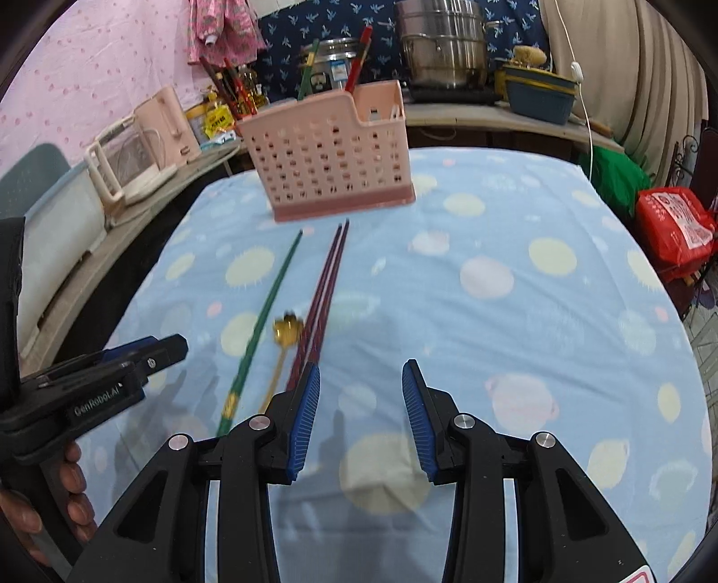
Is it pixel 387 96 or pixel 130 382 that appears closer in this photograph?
pixel 130 382

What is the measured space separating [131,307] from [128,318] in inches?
0.91

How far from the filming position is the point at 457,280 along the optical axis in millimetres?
222

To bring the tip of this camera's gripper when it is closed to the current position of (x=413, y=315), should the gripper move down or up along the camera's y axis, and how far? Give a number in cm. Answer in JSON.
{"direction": "up", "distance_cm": 2.6}

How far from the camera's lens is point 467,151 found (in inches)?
16.17

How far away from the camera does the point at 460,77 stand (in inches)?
22.41

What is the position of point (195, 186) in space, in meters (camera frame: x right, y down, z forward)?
(-0.403, -0.280, 0.549)

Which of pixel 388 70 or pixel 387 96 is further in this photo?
pixel 388 70

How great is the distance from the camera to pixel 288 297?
0.25 m

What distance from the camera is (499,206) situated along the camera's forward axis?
28.5 cm

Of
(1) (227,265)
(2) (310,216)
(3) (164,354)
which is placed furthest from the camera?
(2) (310,216)

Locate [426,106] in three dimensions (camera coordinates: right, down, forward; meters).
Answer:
(0.184, -0.551, 0.627)

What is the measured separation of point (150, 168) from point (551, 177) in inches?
33.23

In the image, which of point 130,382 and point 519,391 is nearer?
point 130,382

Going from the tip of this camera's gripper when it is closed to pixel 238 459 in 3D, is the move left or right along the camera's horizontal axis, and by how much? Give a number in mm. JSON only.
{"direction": "left", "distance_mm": 33}

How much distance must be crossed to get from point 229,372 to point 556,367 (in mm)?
246

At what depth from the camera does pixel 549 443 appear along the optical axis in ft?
0.20

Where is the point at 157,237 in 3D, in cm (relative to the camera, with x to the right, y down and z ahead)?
(-52.1, -16.4, 56.2)

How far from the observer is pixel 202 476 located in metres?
0.06

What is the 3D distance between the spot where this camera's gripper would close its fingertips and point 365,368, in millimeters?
58

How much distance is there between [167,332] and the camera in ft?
0.82

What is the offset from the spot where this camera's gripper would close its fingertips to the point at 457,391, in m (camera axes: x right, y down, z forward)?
(0.059, 0.020, 0.033)

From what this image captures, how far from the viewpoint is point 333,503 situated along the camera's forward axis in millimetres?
129

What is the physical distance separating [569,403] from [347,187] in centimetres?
30.4

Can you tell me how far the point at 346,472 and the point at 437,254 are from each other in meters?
0.20

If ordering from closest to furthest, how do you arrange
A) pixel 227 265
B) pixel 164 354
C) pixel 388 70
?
pixel 164 354 → pixel 227 265 → pixel 388 70

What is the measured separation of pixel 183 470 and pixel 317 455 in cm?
11.3
